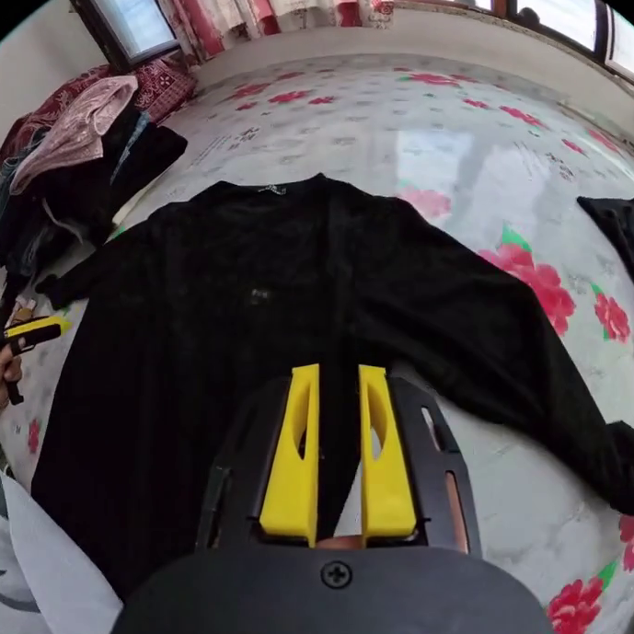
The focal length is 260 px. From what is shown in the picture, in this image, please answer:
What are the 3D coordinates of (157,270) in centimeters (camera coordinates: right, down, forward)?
(-33.9, -11.2, 49.9)

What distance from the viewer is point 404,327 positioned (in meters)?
0.339

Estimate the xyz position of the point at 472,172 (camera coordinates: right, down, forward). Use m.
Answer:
(0.360, -0.365, 0.514)

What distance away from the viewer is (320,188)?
0.512 meters

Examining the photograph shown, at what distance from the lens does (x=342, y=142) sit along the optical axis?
64.8 centimetres

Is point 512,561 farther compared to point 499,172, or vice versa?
point 499,172

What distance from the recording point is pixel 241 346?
0.375 meters

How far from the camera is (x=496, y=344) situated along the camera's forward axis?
1.009 feet

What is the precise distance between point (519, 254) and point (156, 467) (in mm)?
706

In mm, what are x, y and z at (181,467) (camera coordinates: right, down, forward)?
(-198, 205, 295)

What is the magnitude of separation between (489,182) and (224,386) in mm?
691

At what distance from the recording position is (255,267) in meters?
0.453

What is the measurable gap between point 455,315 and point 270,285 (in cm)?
28.9

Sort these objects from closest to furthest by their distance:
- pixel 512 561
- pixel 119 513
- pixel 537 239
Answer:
pixel 512 561, pixel 119 513, pixel 537 239

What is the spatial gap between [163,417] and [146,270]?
0.342 meters

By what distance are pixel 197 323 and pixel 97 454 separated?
0.318 meters

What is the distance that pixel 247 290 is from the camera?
1.409 ft

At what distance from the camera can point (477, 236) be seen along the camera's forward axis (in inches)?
16.20

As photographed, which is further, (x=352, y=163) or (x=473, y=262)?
(x=352, y=163)

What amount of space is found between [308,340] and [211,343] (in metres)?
0.157

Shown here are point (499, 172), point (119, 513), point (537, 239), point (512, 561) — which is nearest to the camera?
point (512, 561)

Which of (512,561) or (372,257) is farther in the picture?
(372,257)

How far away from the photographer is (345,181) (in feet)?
1.766
